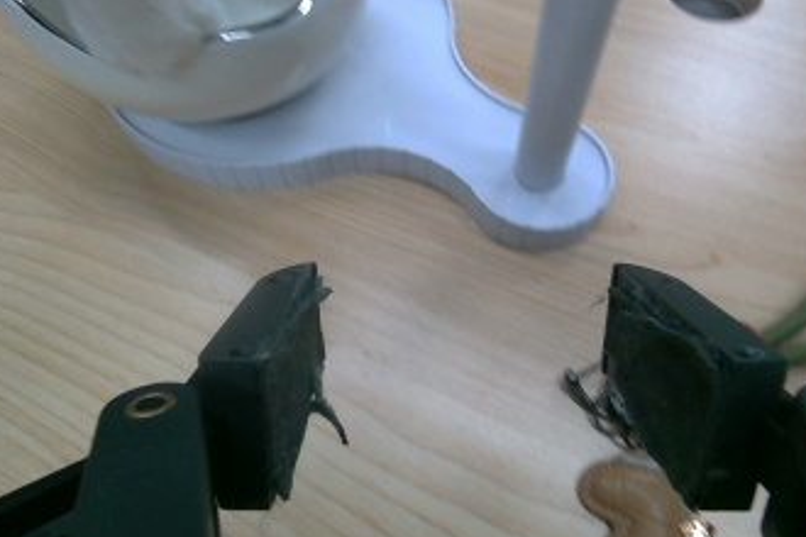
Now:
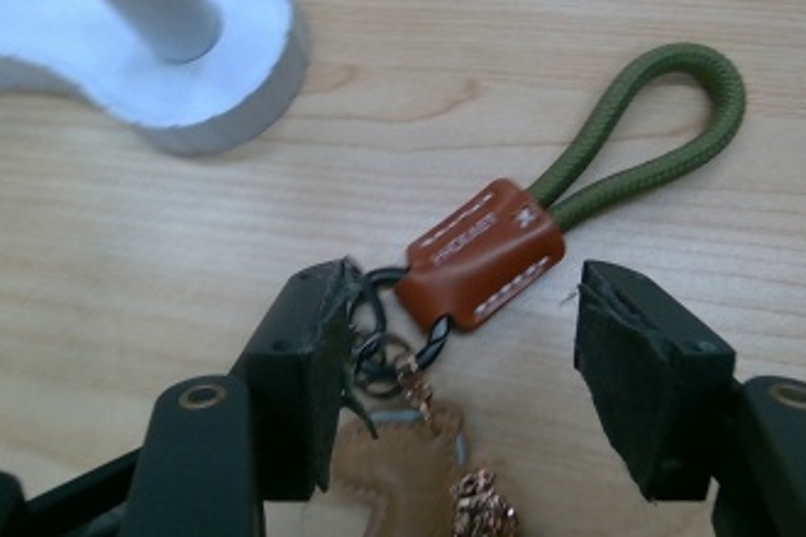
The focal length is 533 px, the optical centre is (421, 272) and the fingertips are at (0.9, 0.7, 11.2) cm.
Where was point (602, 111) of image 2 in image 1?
out of view
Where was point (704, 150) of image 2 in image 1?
out of view
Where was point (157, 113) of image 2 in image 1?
[515, 216]
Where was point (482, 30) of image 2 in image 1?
[727, 225]
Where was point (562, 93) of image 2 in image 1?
[779, 279]
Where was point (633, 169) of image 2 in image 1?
out of view
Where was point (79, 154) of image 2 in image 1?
[439, 227]
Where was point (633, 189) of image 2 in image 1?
out of view
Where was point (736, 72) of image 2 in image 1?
out of view
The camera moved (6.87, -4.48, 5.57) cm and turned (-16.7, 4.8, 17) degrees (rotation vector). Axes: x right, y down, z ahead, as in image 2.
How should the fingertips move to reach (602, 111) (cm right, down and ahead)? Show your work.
Match in image 1: out of view, so can't triangulate
Estimated depth ≈ 13.5 cm
Right of the camera = (x − centre x) × depth / focal length = (602 − 421) × 13.5 / 533 = 4.6 cm
Down from the camera = (y − centre y) × depth / focal length = (111 − 272) × 13.5 / 533 = -4.1 cm
From the fingertips = (right, down, depth) − fingertips = (4.6, -4.1, 13.5) − (0.9, 0.7, 11.2) = (3.7, -4.8, 2.3) cm
Is that point where the fingertips would close? no
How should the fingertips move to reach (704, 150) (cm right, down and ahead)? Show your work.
Match in image 1: out of view, so can't triangulate
Estimated depth ≈ 13.1 cm
Right of the camera = (x − centre x) × depth / focal length = (704 − 421) × 13.1 / 533 = 7.0 cm
Down from the camera = (y − centre y) × depth / focal length = (150 − 272) × 13.1 / 533 = -3.0 cm
From the fingertips = (right, down, depth) − fingertips = (7.0, -3.0, 13.1) − (0.9, 0.7, 11.2) = (6.1, -3.7, 1.9) cm
Is that point where the fingertips would close? no
